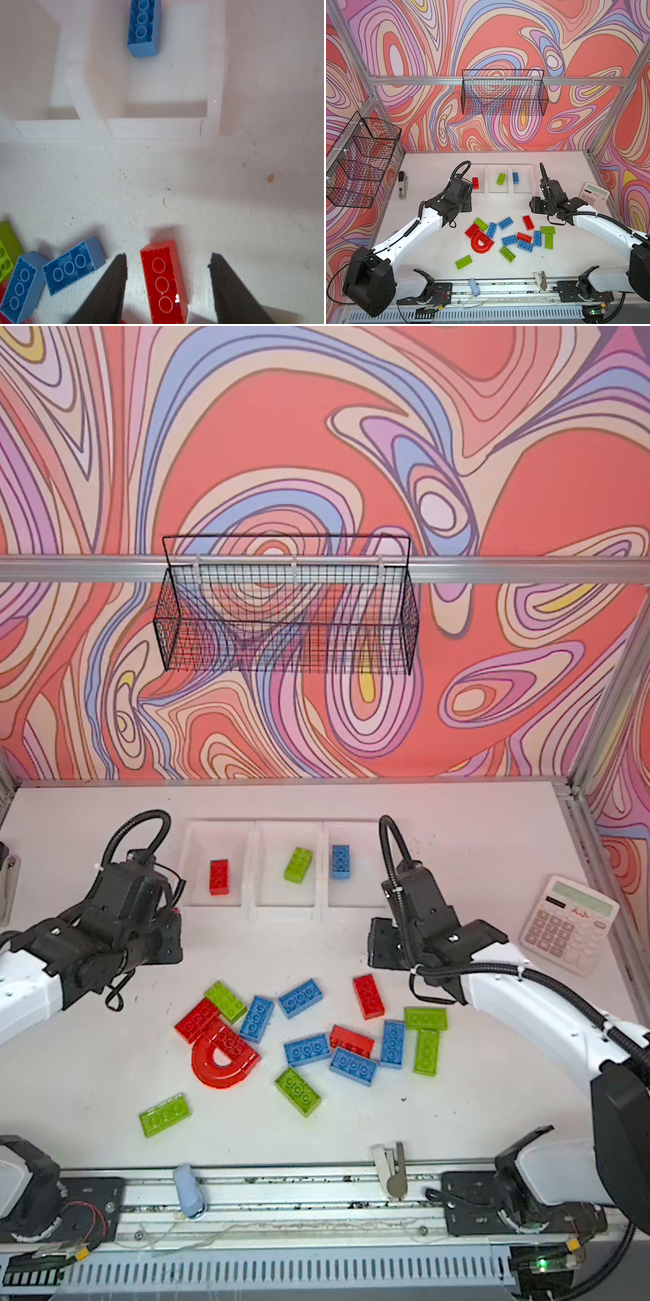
> Where along the depth axis is the loose red brick located at (163, 283), counting from the camera?
(a) 173 millimeters (b) 91 millimeters
(a) 173 millimeters
> Would you say the end effector should go up or down, in its camera view, to point directly at the loose red brick located at (163, 283)?
(a) up (b) down
(b) down
